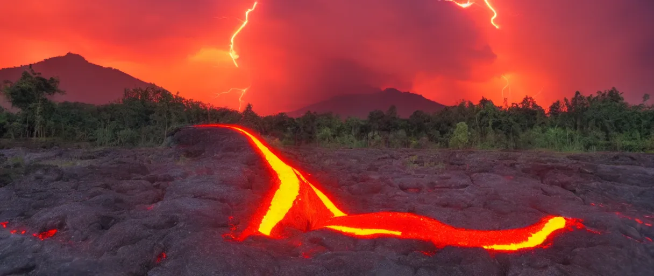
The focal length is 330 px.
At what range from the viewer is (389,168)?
12.6 meters

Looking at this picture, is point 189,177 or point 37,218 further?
point 189,177

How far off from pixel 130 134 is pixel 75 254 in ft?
65.6

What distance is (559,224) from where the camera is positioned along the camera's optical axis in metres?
6.63

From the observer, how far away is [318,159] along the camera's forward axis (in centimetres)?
1494

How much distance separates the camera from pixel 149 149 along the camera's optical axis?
16469mm

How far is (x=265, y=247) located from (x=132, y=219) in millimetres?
2368

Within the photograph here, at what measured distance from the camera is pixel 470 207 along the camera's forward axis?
25.6ft

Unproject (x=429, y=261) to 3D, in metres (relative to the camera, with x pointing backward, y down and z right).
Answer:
(-4.61, 1.71, 1.43)

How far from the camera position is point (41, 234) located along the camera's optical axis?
4809 millimetres

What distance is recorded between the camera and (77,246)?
4.40m

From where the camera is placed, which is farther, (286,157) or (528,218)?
(286,157)

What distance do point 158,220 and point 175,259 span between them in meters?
1.50

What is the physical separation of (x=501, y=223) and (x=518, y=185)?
3.23 metres

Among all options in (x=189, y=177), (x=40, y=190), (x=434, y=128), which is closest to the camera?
(x=40, y=190)

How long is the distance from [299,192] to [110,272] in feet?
14.6

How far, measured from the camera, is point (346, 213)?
7723 mm

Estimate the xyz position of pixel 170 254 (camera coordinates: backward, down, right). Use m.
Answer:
(-4.22, 1.48, -1.99)

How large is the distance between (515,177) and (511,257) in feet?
21.3

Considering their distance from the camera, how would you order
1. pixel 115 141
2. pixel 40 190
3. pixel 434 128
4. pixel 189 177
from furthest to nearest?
pixel 434 128 > pixel 115 141 > pixel 189 177 > pixel 40 190

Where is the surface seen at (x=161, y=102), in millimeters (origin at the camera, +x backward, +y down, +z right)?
(-28609, -3035, -14249)

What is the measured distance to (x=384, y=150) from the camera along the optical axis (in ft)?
65.3

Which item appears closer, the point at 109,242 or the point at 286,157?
the point at 109,242
